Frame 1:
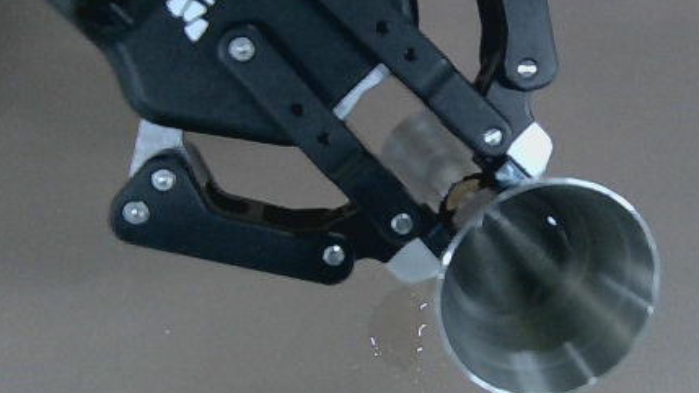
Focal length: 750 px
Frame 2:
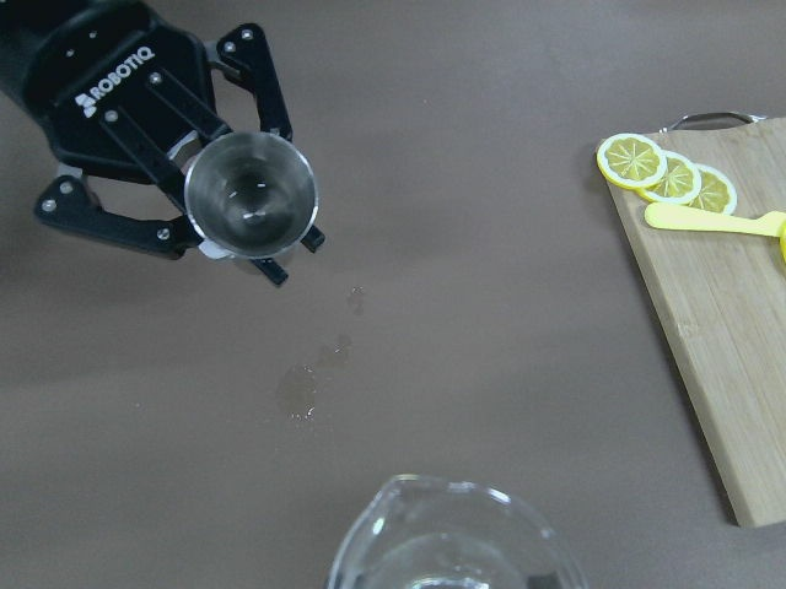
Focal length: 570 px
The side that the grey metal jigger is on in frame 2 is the left.
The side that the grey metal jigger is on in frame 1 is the right.
